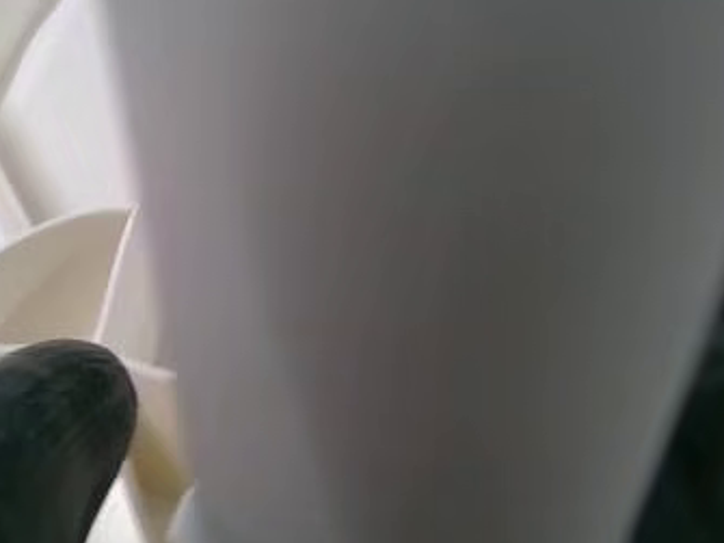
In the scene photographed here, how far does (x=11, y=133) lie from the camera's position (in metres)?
0.23

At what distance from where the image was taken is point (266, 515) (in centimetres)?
7.0

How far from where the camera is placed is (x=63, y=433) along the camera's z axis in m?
0.07

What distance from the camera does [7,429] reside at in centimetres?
7.1
